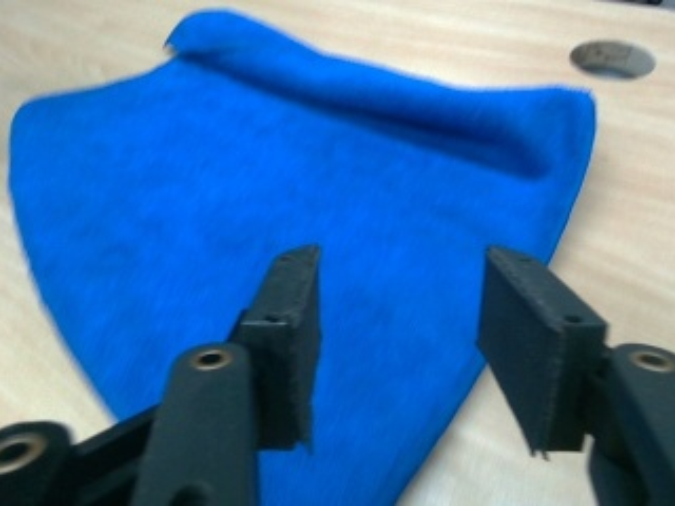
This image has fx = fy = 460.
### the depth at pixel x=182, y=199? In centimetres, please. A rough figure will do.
24 centimetres

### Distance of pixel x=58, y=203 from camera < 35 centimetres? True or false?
true

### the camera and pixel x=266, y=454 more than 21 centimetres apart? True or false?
false

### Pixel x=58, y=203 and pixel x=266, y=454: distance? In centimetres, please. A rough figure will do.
18 centimetres

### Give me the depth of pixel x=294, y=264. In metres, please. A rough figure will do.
0.10 metres

